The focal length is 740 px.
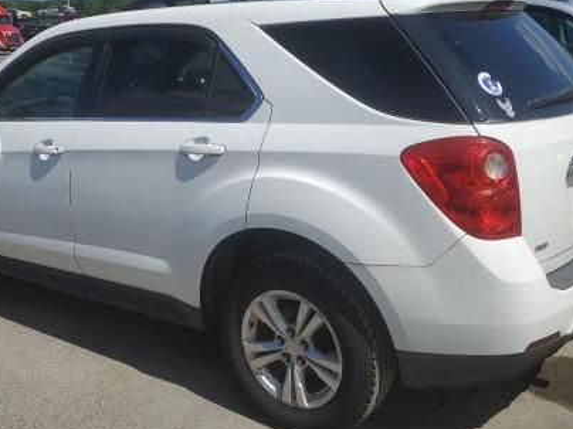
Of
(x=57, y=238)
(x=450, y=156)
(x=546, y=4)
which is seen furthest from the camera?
(x=546, y=4)

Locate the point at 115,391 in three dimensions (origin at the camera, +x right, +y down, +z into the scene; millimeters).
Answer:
(-821, 851, 3520)

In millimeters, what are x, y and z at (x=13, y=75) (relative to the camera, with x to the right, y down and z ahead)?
(-1536, -782, 4096)

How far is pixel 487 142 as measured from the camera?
2534 mm

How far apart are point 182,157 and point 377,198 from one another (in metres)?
0.96

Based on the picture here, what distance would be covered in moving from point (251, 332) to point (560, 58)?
1.86 meters

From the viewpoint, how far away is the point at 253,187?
290cm

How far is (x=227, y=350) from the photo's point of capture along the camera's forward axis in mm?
3227

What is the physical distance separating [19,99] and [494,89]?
2649 millimetres

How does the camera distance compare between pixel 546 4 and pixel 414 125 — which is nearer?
pixel 414 125

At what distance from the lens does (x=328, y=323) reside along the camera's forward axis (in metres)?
2.83

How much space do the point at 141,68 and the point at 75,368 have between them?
157 cm

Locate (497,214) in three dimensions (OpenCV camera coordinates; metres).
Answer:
(0.72, 0.00, 2.53)

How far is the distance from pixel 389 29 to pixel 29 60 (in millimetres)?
2211

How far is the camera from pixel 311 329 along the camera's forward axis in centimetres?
290

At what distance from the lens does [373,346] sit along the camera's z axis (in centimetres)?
274

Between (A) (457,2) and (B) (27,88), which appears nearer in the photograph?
(A) (457,2)

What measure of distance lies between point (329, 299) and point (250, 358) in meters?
0.56

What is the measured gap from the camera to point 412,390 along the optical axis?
3470 millimetres

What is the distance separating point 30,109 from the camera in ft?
13.1

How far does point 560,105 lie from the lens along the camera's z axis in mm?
2979

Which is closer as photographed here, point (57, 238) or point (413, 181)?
point (413, 181)

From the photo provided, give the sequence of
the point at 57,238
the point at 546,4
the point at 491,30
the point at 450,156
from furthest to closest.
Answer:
1. the point at 546,4
2. the point at 57,238
3. the point at 491,30
4. the point at 450,156
